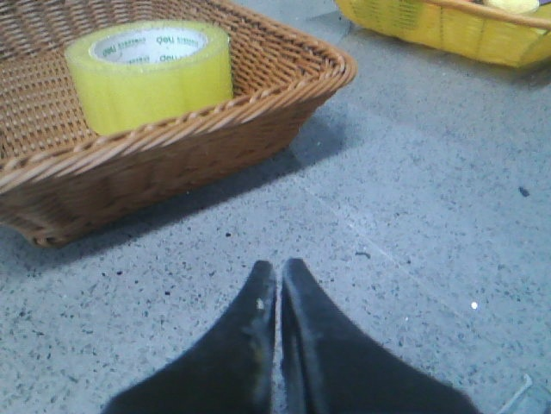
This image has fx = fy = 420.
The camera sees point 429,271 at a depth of 21.5 centimeters.
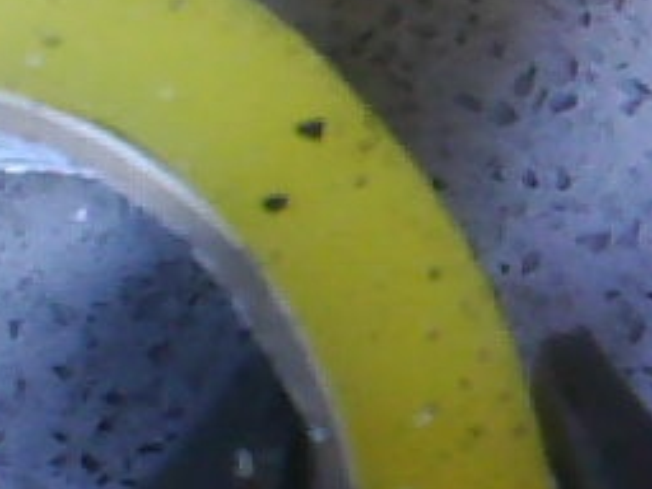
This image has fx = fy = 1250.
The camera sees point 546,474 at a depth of 9.4 centimeters.
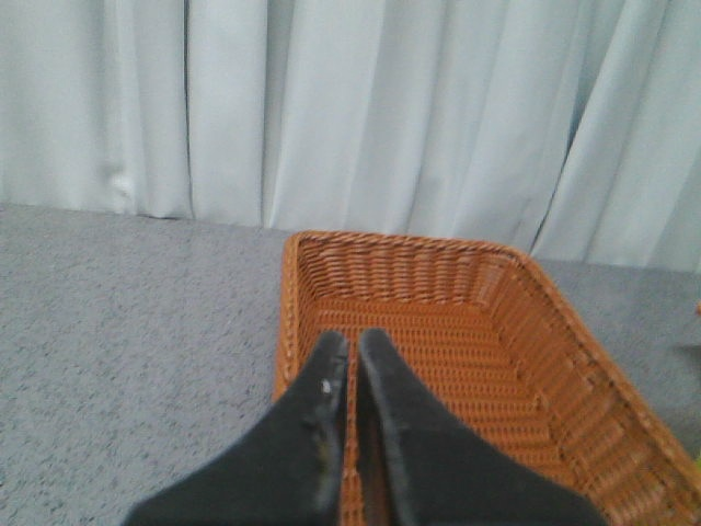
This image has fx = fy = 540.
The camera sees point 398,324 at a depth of 49.0 centimeters.
